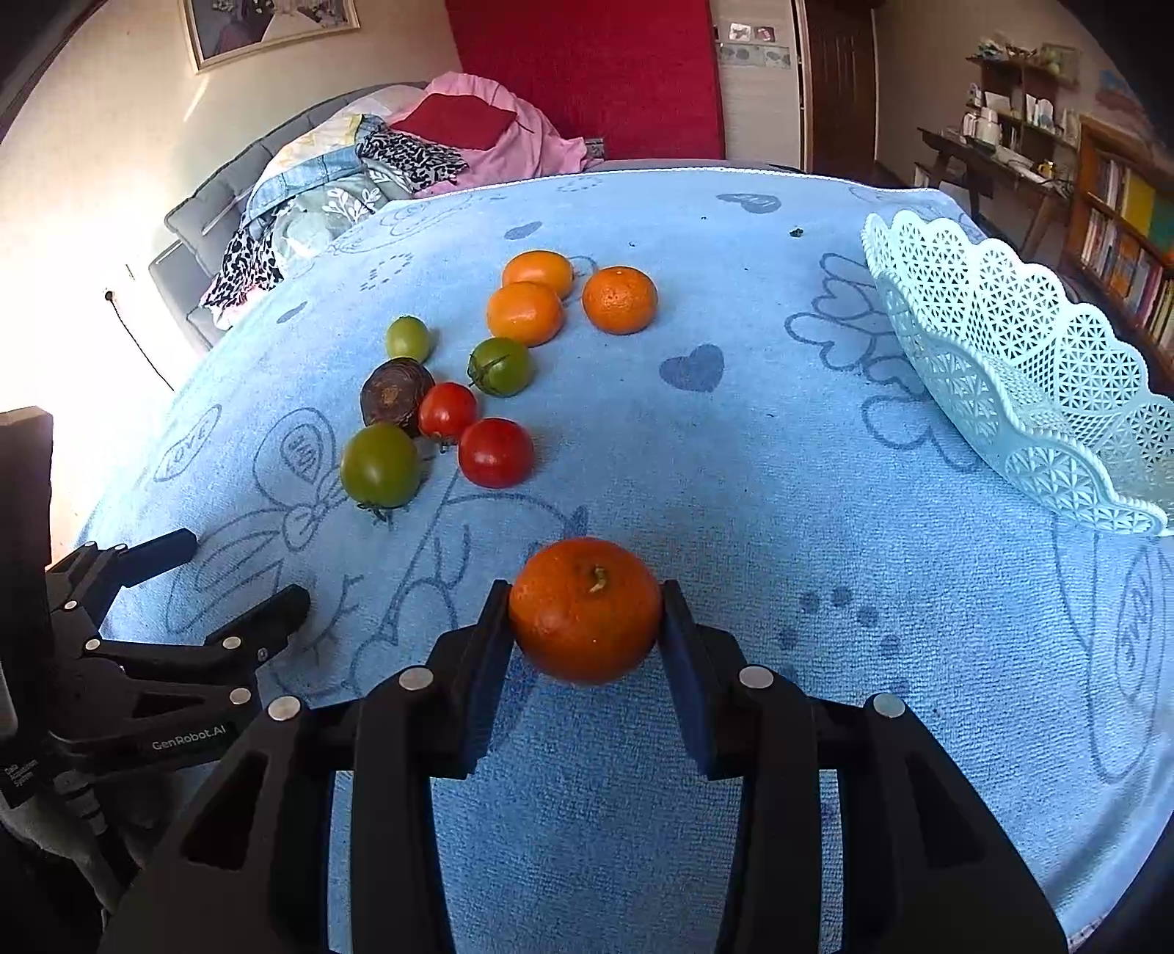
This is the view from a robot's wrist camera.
**Question:** Starting a slow upward pan at the bottom of the picture, which would a viewer see before the other: the tangerine at <585, 601> or the green tomato at <499, 362>?
**Answer:** the tangerine

**Question:** If the camera were focused on the green tomato at <499, 362>, would switching to the tangerine at <585, 601> mean focusing nearer?
**Answer:** yes

